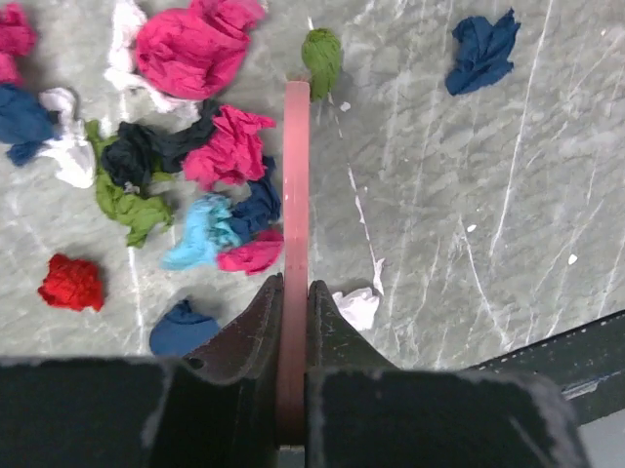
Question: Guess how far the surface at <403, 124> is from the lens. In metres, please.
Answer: 0.305 m

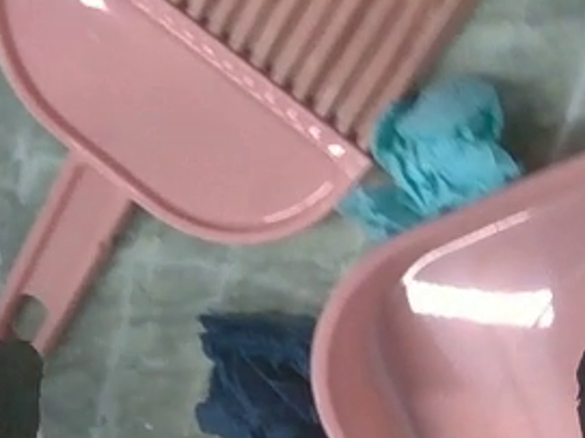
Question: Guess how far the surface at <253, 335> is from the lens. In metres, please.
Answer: 0.251 m

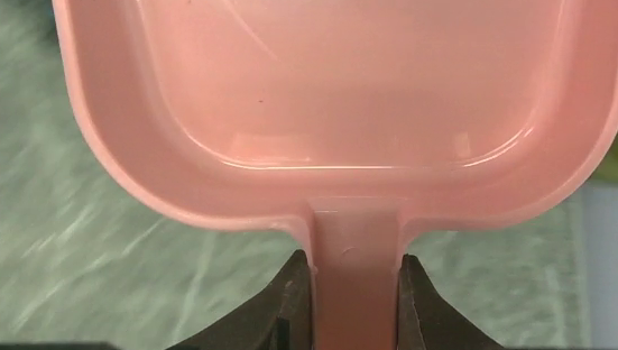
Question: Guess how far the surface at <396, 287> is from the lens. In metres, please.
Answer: 0.126 m

